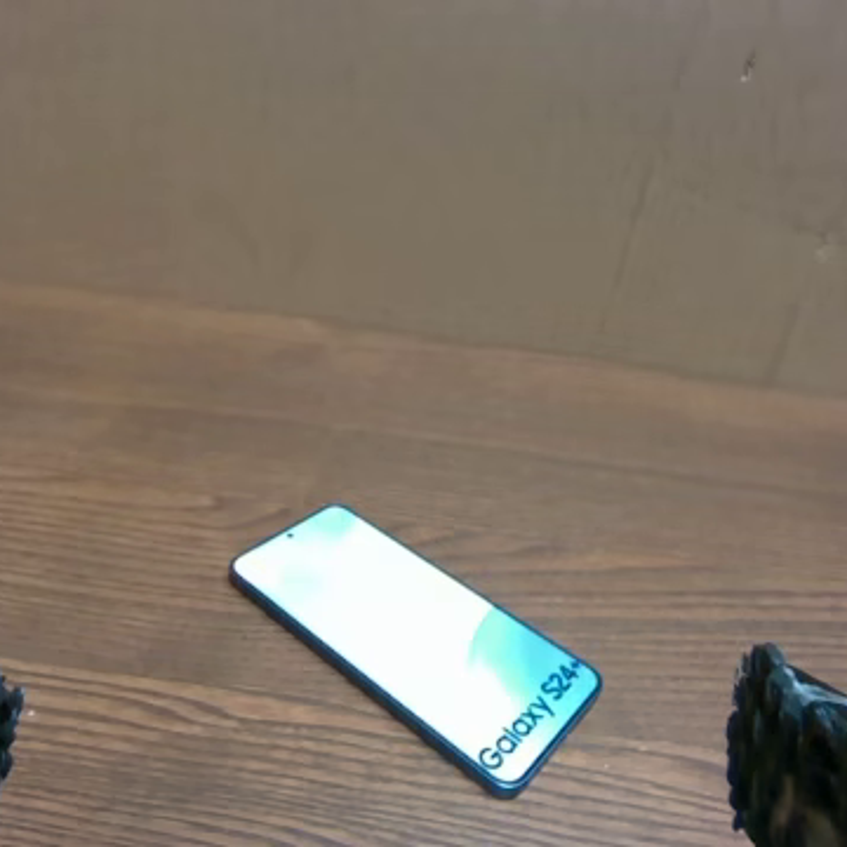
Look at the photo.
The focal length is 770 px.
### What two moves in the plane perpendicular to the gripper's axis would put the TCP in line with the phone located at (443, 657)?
Right: 0.026 metres, down: 0.153 metres

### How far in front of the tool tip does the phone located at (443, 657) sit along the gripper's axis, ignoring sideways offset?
Approx. 0.170 metres

